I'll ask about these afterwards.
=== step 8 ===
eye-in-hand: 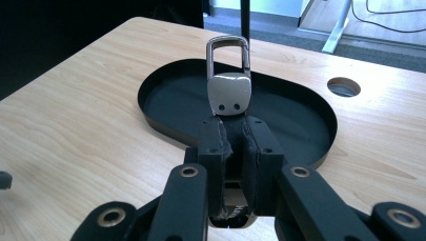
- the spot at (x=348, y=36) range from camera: 160 centimetres
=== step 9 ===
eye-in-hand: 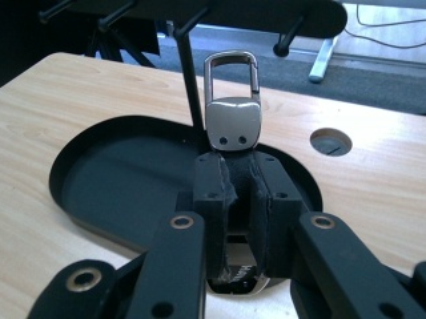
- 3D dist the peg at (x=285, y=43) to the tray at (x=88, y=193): 27 centimetres
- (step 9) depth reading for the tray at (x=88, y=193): 33 centimetres
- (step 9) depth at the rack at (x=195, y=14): 21 centimetres
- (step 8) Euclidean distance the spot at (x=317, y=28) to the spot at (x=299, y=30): 12 centimetres
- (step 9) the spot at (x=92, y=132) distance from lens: 36 centimetres
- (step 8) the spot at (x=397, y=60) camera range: 139 centimetres
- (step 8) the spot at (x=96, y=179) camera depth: 30 centimetres
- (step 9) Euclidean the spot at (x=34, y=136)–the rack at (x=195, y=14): 32 centimetres
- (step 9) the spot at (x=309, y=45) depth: 176 centimetres
